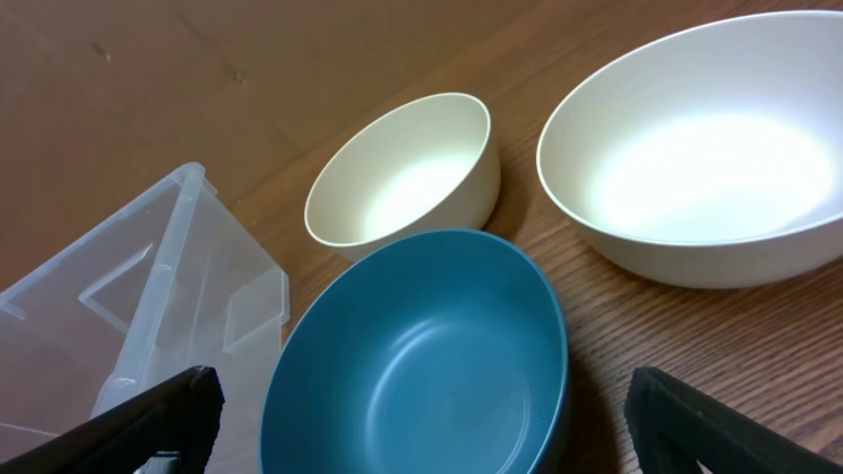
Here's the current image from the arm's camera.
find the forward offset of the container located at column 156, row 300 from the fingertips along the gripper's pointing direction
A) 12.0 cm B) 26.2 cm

A) 12.0 cm

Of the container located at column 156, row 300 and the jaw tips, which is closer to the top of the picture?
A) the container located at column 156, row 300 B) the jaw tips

A) the container located at column 156, row 300

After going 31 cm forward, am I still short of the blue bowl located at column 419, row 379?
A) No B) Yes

A) No

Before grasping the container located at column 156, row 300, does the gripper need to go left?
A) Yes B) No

A) Yes

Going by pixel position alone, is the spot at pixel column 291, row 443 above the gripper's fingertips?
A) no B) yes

A) no

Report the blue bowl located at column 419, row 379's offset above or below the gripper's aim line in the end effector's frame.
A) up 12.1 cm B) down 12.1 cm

B) down 12.1 cm

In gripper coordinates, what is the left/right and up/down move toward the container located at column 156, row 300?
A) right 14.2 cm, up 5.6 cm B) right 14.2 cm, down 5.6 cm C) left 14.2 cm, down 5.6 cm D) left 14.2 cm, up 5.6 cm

C) left 14.2 cm, down 5.6 cm

